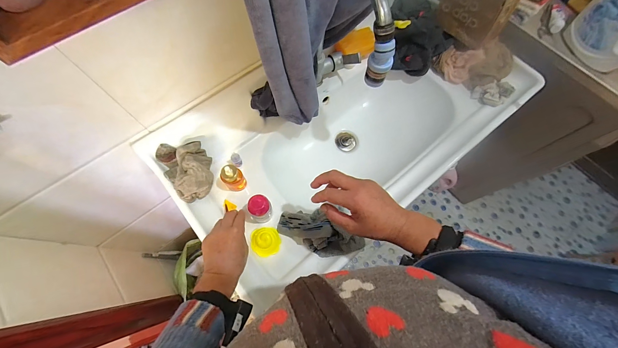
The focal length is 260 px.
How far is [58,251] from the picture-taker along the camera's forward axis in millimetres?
623

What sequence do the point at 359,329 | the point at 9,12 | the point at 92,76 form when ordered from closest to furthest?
the point at 359,329
the point at 9,12
the point at 92,76

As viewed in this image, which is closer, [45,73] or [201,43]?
[45,73]

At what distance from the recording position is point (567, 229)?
4.388 feet

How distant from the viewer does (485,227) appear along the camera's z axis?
1339 mm

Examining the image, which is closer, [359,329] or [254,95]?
[359,329]

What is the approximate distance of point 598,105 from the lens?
0.69 m

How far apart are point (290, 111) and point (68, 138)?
40.7 cm

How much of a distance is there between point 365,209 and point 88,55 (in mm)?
461

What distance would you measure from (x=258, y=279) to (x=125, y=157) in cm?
39.6

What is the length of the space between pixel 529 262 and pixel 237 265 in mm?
405

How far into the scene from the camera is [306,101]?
54.6 centimetres

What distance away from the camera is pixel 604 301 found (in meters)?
0.16

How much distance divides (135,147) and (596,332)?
0.69 m

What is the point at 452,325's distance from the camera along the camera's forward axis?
0.17 metres

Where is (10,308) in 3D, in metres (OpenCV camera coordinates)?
(-0.508, 0.228, 0.443)

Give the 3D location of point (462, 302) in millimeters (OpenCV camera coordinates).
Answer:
(115, 97, 195)

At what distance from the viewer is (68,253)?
64.7 centimetres

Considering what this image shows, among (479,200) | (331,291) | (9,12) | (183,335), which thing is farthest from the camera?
(479,200)

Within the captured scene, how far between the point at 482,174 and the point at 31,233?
5.103 feet

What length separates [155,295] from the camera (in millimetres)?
828

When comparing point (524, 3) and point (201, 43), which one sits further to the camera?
point (524, 3)

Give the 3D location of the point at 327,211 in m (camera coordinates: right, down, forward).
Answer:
(0.029, 0.058, 0.408)
